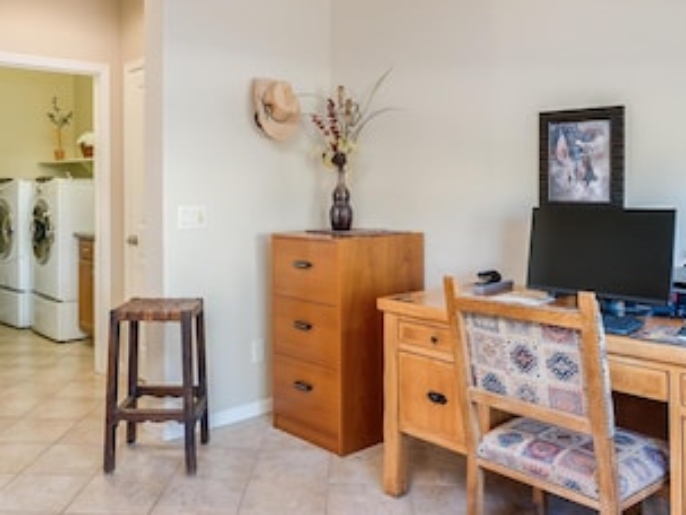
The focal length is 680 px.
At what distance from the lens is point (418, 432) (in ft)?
9.14

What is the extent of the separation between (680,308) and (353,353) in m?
1.40

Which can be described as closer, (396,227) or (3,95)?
(396,227)

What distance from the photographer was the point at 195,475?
301cm

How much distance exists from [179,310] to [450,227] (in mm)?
1364

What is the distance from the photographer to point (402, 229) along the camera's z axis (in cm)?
362

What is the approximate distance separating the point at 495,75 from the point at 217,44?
1.42 meters

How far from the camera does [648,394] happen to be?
2.10m

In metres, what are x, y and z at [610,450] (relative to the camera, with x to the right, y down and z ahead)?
(0.70, 0.50, 1.92)

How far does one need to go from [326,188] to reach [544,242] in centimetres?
156

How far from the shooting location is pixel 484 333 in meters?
2.09

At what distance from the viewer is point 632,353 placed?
211 cm

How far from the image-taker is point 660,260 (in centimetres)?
240

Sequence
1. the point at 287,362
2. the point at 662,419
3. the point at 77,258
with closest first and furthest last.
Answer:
1. the point at 662,419
2. the point at 287,362
3. the point at 77,258

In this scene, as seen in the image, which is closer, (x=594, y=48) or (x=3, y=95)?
(x=594, y=48)

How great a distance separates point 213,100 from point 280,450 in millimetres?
1751

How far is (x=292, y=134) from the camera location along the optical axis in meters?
3.72

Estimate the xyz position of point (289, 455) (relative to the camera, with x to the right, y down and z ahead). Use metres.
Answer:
(-0.25, 0.89, 3.26)

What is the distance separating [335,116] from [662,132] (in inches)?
67.5

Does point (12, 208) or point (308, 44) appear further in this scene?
point (12, 208)

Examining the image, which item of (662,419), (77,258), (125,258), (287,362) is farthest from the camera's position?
(77,258)

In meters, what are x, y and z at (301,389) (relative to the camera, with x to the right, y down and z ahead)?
(-0.21, 0.63, 3.42)

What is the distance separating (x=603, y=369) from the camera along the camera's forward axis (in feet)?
6.17
